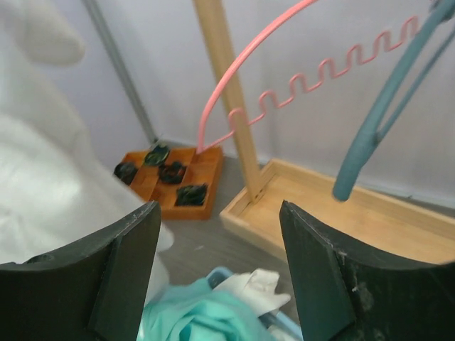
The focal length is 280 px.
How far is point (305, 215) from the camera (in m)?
0.116
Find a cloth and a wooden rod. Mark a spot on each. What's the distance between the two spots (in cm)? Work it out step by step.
Cloth: pixel (253, 288), depth ~ 49.4 cm
Wooden rod: pixel (220, 57), depth ~ 47.0 cm
Difference across the image ~ 40.4 cm
Depth difference = 49.4 - 47.0 = 2.4 cm
Straight-line distance = sqrt(difference across the image**2 + depth difference**2) = sqrt(40.4**2 + 2.4**2) = 40.5 cm
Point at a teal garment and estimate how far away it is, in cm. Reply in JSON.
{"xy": [192, 312], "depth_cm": 39.3}
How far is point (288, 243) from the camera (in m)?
0.131
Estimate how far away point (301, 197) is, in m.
0.726
